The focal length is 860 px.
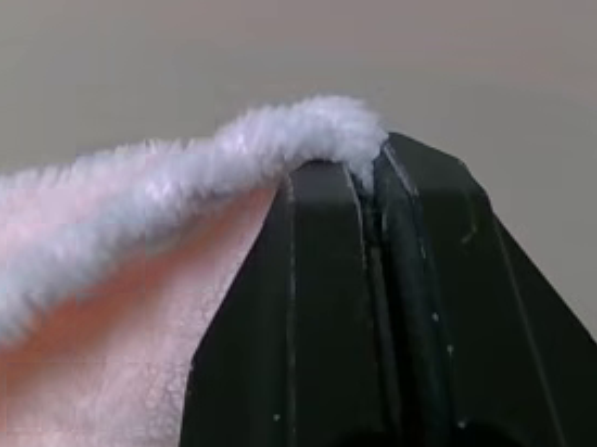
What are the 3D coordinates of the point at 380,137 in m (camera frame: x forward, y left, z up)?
(0.094, -0.009, 0.010)

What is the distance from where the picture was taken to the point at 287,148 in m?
0.095

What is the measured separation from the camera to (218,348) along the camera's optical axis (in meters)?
0.070

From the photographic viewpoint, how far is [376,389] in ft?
0.212

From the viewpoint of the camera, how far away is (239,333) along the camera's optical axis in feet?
0.231

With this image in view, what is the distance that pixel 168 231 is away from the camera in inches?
3.77

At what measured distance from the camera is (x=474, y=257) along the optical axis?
0.241 feet

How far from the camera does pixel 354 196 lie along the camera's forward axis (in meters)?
0.085

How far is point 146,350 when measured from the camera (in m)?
0.098

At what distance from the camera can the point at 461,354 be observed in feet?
0.217

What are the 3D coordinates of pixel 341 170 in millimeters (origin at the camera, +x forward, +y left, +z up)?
(91, -5, 6)

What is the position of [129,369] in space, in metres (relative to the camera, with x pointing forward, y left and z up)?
(0.100, 0.019, -0.016)
